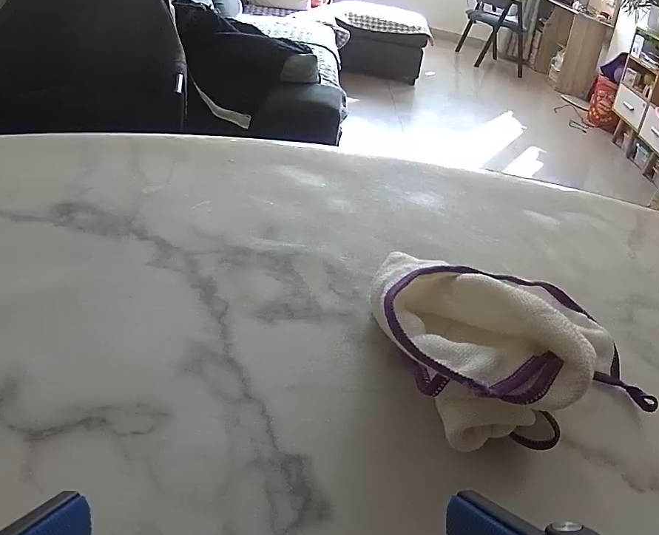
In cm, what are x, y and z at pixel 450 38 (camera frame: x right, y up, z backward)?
(109.3, 204.5, -449.1)

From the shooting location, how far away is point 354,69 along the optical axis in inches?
125.19

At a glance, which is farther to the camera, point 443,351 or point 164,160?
point 164,160

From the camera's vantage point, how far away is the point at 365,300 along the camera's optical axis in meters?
0.302

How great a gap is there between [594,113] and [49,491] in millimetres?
3983

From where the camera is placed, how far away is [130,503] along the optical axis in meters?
0.184

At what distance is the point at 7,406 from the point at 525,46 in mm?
4910

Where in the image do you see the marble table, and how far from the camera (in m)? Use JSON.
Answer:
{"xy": [136, 315], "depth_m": 0.268}

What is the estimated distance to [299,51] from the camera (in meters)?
1.185

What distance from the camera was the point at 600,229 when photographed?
43.2 cm

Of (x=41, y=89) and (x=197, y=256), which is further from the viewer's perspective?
(x=41, y=89)

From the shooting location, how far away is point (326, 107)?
45.35 inches

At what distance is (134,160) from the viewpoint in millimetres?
406

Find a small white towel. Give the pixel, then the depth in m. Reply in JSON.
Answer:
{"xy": [491, 337], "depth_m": 0.212}

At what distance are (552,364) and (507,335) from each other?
23 mm

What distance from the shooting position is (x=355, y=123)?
101.48 inches

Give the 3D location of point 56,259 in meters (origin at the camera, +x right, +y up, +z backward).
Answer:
(-0.160, 0.010, -0.298)

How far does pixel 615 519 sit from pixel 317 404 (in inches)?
5.94

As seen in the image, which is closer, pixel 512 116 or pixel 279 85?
pixel 279 85
